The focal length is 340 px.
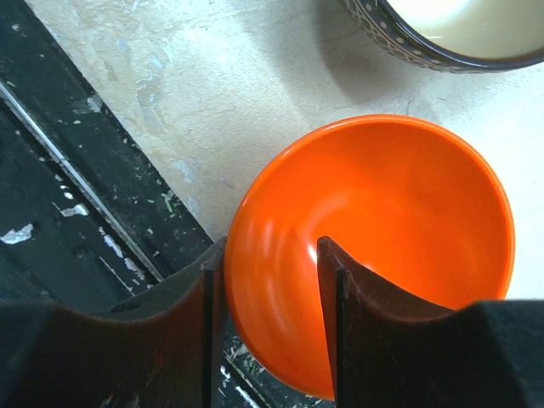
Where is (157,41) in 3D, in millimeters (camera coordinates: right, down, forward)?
(-54, -76, 150)

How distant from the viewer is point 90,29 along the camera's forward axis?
14.6 cm

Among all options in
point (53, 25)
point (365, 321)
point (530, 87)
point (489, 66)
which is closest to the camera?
point (365, 321)

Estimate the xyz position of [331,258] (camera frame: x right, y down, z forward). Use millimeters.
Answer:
(18, 17, 114)

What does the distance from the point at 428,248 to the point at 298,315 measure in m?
0.066

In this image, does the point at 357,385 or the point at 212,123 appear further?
the point at 212,123

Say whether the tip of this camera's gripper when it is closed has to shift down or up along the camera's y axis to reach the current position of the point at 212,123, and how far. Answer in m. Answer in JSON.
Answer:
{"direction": "up", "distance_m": 0.056}

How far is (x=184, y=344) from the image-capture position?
0.071 m

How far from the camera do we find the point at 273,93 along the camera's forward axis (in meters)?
0.160

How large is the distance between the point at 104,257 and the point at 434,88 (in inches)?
7.35

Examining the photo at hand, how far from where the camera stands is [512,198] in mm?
187

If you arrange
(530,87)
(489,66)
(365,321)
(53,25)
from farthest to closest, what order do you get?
(530,87) → (53,25) → (489,66) → (365,321)

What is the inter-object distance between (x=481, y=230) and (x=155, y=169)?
0.150 meters

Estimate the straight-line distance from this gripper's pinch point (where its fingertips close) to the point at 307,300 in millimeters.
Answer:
30

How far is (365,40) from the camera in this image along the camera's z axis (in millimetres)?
160

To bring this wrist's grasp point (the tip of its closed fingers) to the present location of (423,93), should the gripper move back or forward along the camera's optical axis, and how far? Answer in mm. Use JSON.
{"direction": "forward", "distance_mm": 20}

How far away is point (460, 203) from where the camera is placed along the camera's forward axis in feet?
0.449

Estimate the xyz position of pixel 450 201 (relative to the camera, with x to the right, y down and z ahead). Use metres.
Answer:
(0.072, -0.003, 0.139)

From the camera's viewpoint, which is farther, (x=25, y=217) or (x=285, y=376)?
(x=25, y=217)

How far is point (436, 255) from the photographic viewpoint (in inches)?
5.85

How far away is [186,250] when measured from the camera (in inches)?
6.85

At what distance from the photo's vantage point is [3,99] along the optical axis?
0.152 metres

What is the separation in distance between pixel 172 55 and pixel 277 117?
5.6cm

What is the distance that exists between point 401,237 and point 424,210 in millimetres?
17

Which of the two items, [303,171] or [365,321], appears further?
[303,171]

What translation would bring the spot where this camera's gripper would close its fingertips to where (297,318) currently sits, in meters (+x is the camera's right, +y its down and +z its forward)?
(0.010, 0.032, -0.004)

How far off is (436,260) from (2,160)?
20.0 centimetres
